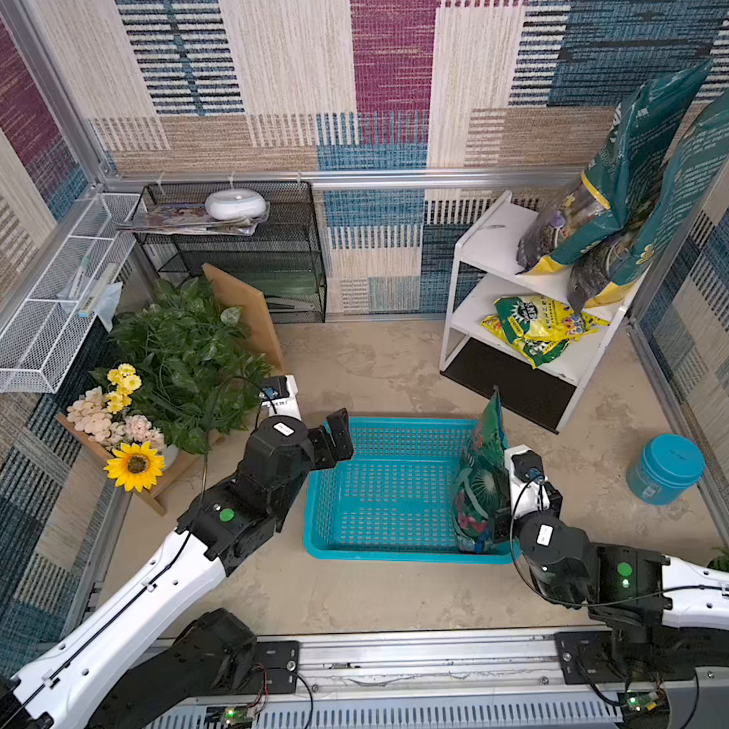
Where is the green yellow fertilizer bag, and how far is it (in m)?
(540, 329), 0.898 m
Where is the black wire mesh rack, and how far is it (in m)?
(281, 258), 1.128 m
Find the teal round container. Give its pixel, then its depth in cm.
(670, 467), 83.7 cm
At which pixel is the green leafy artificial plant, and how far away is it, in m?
(188, 354), 0.827 m
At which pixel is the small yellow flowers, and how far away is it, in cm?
(125, 378), 71.2 cm
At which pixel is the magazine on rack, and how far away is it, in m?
(189, 218), 0.912 m
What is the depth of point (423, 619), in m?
0.80
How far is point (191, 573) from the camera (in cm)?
47.6
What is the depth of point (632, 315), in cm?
125.2
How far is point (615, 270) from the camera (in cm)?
65.2
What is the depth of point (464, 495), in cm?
79.7
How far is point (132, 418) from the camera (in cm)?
76.9
